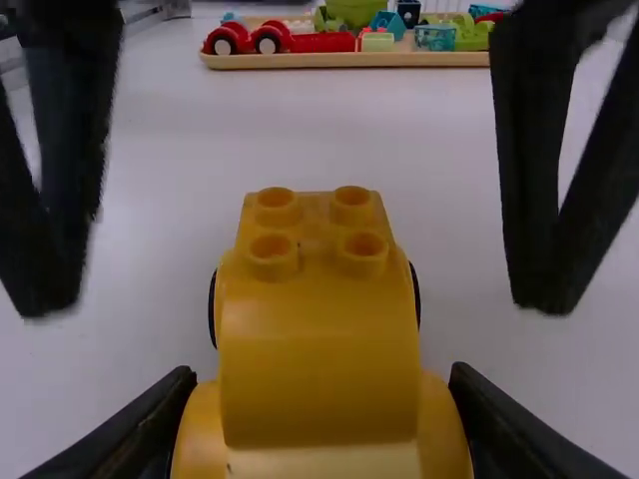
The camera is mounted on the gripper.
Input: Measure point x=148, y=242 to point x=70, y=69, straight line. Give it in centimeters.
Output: About 10.2 centimeters.
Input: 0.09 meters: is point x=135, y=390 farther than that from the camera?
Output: yes
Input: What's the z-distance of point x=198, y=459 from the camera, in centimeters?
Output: It's roughly 7.0 centimeters from the lens.
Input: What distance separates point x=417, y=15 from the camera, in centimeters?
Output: It's roughly 52.3 centimeters from the lens.
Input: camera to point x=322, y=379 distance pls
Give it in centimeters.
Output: It's about 6.6 centimeters away.
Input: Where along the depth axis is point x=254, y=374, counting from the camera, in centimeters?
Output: Its depth is about 6.6 centimeters.
